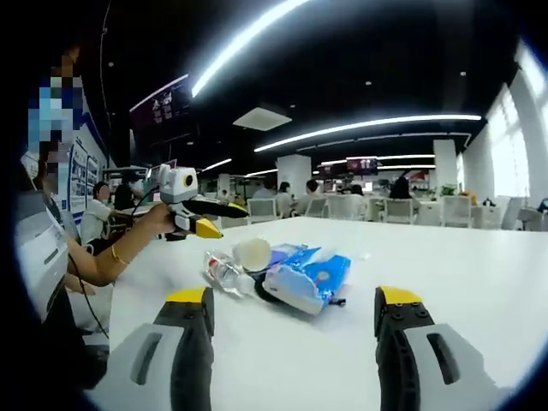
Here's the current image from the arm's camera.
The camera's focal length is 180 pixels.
Compare point (151, 216) with point (345, 333): which one is closer to the camera?
Answer:
point (345, 333)
Please tell me the depth of point (408, 275) as seen from the camera. Give it in mm.
Answer:
~332 millimetres
For this image, is point (157, 230) less than 100 millimetres away from the camera?
Answer:
no
Is it more than 2300 millimetres from the camera to point (281, 164)?
Answer:
yes
Estimate the distance from the camera to point (288, 123). Give it in mm.
Answer:
~3951 millimetres
